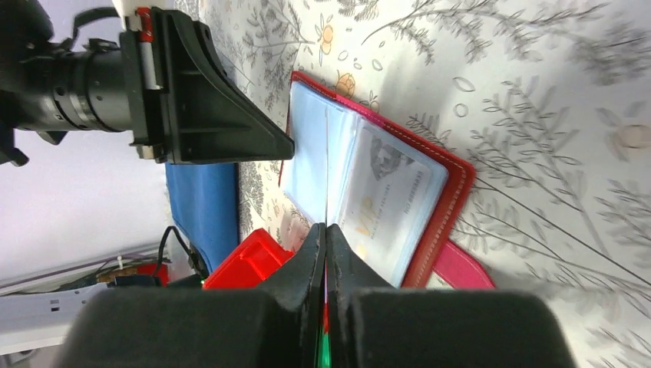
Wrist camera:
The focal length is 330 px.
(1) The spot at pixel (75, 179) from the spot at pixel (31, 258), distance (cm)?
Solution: ~21.6 cm.
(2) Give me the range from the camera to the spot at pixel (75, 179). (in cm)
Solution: ~61.2 cm.
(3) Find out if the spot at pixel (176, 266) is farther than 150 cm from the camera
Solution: No.
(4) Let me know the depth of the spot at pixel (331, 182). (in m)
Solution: ~0.225 m.
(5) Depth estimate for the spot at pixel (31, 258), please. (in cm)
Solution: ~66.9 cm.
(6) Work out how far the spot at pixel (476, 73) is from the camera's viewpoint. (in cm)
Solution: ~14.3 cm.
